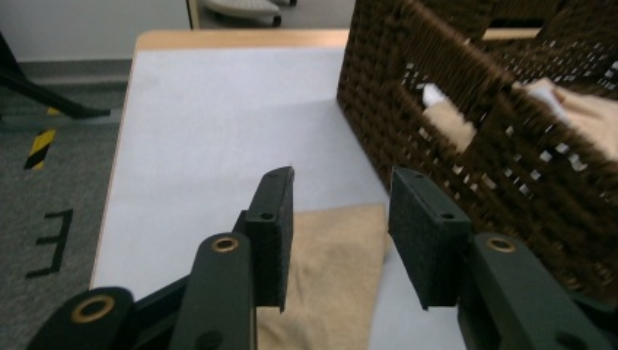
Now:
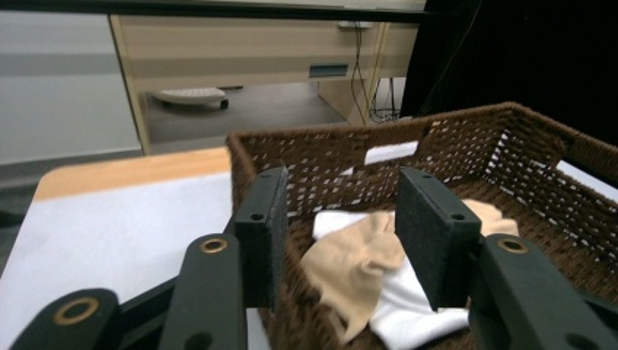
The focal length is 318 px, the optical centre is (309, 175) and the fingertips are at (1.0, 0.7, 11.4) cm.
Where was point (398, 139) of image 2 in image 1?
[528, 10]
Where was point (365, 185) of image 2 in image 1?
[479, 64]
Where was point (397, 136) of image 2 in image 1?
[528, 7]
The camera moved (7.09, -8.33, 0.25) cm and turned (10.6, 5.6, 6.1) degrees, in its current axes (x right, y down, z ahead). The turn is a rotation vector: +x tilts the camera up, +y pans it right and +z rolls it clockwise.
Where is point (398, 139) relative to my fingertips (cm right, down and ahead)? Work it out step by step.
In image 1: (528, 10)
Lens distortion: small
Without the rotation = (528, 10) rotated by (-10.6, -5.6, -6.1) degrees = (458, 68)
Disparity in y = 68 − 139 = -71 px
Pixels from centre = 68 − 175 = -107 px
Depth = (focal length × move down − pixels from centre × move ahead) / disparity = (318 × (-8.33) − (-107) × 0.25) / (-71) = (-2648.94 − (-26.75)) / (-71) = -2622.19 / (-71) = 36.9 cm
Right of the camera = (x − centre x) × depth / focal length = (398 − 309) × 36.9 / 318 = 10.3 cm
Down from the camera = (y − centre y) × depth / focal length = (139 − 175) × 36.9 / 318 = -4.2 cm
Offset = (right, down, depth) − fingertips = (10.3, -4.2, 36.9) − (1.0, 0.7, 11.4) = (9.3, -4.9, 25.5) cm
Between the fingers? no
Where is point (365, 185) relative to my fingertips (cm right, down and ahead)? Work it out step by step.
In image 1: (479, 64)
Lens distortion: small
Without the rotation = (479, 64) rotated by (-10.6, -5.6, -6.1) degrees = (425, 116)
Disparity in y = 116 − 185 = -69 px
Pixels from centre = 116 − 175 = -59 px
Depth = (focal length × move down − pixels from centre × move ahead) / disparity = (318 × (-8.33) − (-59) × 0.25) / (-69) = (-2648.94 − (-14.75)) / (-69) = -2634.19 / (-69) = 38.2 cm
Right of the camera = (x − centre x) × depth / focal length = (365 − 309) × 38.2 / 318 = 6.7 cm
Down from the camera = (y − centre y) × depth / focal length = (185 − 175) × 38.2 / 318 = 1.2 cm
Offset = (right, down, depth) − fingertips = (6.7, 1.2, 38.2) − (1.0, 0.7, 11.4) = (5.7, 0.5, 26.8) cm
Between the fingers? no
